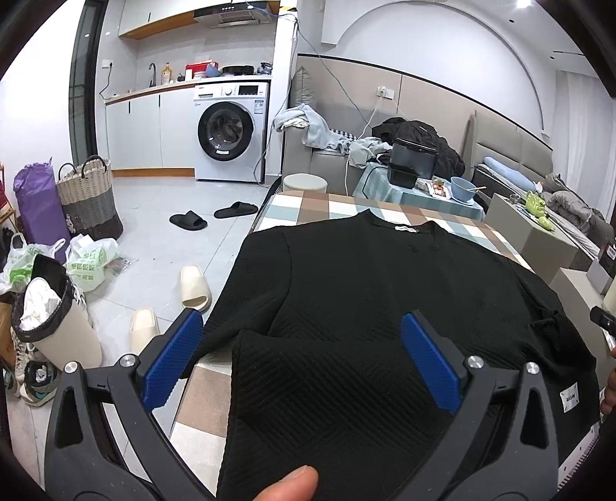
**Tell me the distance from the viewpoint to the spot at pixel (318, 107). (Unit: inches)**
80 inches

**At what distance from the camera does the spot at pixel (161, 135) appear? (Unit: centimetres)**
180 centimetres

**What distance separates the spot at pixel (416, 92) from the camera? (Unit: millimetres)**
1927 millimetres

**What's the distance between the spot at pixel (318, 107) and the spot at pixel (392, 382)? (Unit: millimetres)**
2334 millimetres

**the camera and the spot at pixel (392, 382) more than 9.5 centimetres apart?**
Yes

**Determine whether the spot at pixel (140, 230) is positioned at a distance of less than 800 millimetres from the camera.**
No

